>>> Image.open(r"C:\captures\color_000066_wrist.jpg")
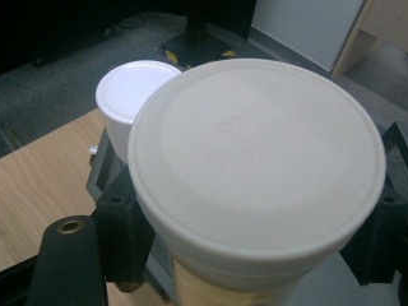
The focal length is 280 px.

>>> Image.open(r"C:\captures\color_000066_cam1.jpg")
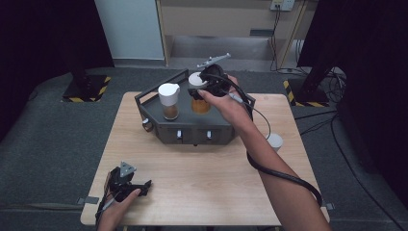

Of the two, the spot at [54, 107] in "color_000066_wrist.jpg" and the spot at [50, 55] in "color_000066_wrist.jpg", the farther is the spot at [50, 55] in "color_000066_wrist.jpg".
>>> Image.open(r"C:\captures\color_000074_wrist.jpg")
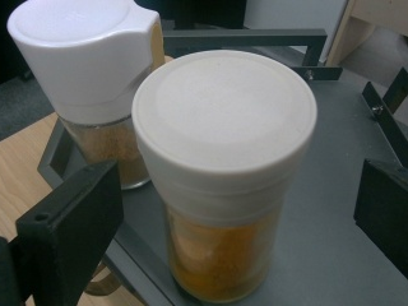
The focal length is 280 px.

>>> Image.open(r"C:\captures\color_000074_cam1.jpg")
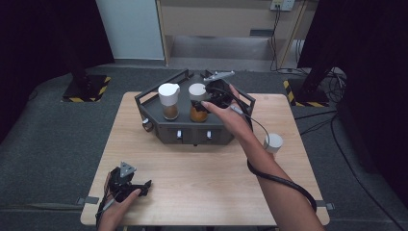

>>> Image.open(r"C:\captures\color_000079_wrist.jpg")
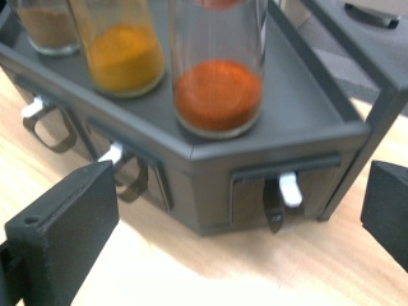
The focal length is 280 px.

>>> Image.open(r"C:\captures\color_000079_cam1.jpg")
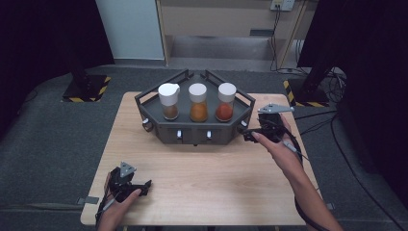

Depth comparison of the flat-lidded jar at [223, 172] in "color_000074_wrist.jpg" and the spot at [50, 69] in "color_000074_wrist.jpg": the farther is the spot at [50, 69] in "color_000074_wrist.jpg".
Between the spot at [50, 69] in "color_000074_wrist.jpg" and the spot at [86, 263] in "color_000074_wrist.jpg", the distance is 0.1 metres.
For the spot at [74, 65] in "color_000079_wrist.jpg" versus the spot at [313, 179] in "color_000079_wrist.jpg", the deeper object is the spot at [74, 65] in "color_000079_wrist.jpg".
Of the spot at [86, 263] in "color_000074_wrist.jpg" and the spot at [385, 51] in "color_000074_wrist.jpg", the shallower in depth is the spot at [86, 263] in "color_000074_wrist.jpg".
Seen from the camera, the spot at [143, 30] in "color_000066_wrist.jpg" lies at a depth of 1.7 metres.
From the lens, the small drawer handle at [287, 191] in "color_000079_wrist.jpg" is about 0.2 metres away.
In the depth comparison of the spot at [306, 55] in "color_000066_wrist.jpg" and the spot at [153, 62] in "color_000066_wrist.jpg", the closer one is the spot at [153, 62] in "color_000066_wrist.jpg".
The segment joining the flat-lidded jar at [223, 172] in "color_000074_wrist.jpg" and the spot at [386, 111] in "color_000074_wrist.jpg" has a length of 0.2 metres.
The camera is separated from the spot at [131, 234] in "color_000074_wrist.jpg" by 0.2 metres.
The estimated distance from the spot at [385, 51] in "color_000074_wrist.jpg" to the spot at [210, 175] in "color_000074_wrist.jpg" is 1.9 metres.
